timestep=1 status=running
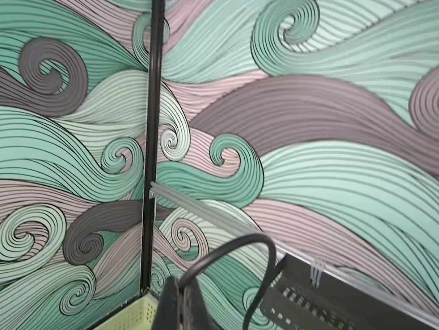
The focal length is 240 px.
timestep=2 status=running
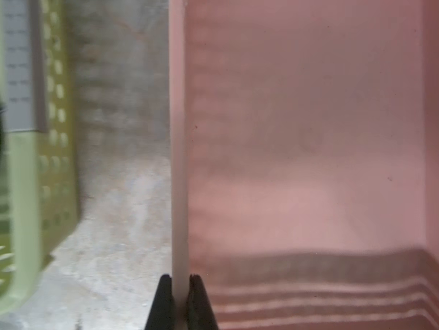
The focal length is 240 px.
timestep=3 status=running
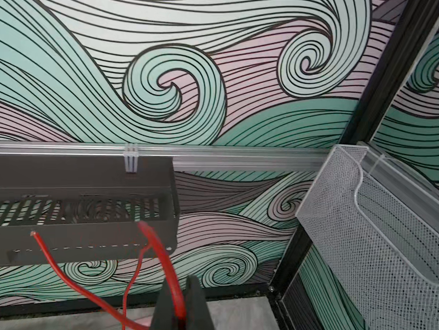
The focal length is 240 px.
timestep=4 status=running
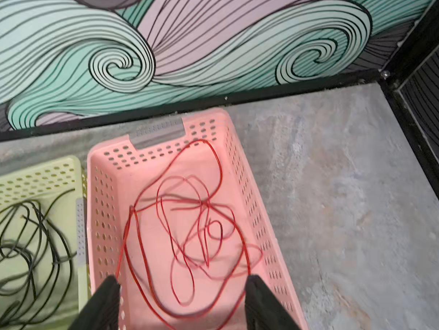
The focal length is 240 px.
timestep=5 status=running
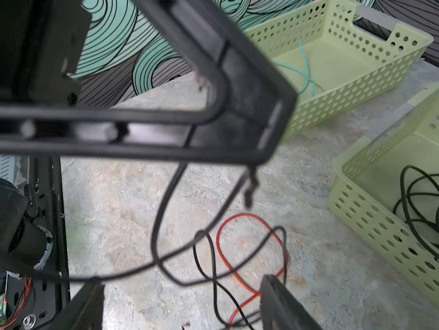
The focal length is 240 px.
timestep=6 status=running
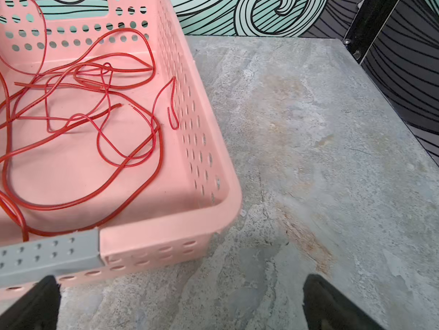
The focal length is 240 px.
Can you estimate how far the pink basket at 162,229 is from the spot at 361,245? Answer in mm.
174 millimetres
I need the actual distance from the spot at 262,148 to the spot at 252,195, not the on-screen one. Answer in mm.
55 millimetres
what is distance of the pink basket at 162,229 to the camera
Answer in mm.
111 millimetres
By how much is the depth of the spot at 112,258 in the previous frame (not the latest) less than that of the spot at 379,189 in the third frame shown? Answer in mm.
68 millimetres
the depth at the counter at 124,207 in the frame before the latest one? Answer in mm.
382 millimetres
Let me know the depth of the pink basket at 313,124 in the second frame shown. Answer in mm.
193 millimetres
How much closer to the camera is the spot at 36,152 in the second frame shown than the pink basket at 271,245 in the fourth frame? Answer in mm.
206 millimetres
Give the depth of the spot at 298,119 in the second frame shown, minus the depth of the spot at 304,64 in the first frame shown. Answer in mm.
-337 millimetres
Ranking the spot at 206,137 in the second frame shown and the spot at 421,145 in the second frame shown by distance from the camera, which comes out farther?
The spot at 421,145 in the second frame shown
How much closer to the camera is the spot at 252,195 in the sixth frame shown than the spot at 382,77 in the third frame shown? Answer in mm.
206 millimetres
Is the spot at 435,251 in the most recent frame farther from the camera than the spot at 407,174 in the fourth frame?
No
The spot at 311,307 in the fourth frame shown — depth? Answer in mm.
343 millimetres
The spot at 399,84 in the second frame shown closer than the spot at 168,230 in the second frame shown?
No
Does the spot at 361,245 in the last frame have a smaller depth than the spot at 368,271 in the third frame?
Yes
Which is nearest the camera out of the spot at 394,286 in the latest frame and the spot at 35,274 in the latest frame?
The spot at 35,274 in the latest frame
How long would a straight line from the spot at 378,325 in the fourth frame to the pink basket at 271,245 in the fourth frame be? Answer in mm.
166 millimetres
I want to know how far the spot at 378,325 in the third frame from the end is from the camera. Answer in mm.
342 millimetres
